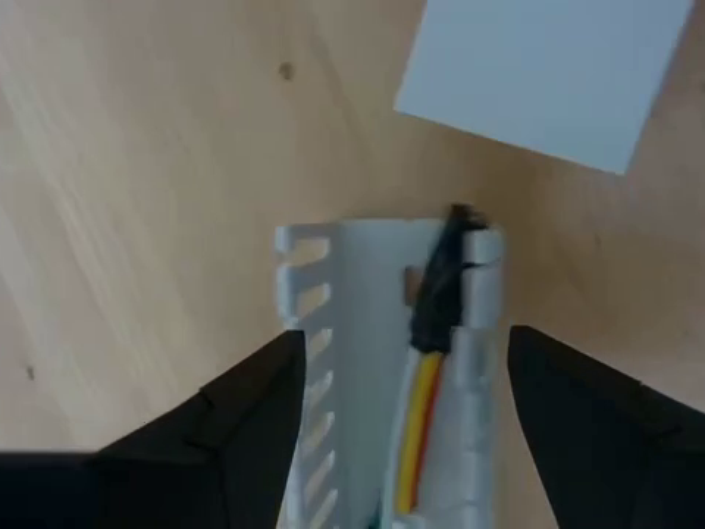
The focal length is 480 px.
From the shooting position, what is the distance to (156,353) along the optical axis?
19.1cm

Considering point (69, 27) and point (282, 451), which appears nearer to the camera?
point (282, 451)

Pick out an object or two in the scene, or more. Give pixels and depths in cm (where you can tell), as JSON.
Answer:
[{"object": "cables", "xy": [423, 373]}, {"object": "white slotted channel", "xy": [379, 338], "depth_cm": 15.3}]

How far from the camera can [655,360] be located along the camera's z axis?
136mm

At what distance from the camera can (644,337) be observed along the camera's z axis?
136 mm

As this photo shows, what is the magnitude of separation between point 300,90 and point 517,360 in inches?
4.34

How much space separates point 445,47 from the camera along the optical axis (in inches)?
3.69

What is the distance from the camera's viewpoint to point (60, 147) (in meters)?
0.190

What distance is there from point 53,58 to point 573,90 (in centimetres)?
19.1

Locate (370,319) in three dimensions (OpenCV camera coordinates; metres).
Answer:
(0.006, 0.018, 0.154)

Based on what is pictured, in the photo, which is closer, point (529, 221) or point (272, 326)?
point (529, 221)

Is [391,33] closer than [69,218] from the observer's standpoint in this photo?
Yes

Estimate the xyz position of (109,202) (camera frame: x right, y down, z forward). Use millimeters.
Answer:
(-95, -24, 187)

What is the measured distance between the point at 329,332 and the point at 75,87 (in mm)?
137

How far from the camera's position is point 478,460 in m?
0.144

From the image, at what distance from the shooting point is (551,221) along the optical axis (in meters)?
0.139

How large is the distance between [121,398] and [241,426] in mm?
163

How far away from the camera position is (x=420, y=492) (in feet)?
0.486
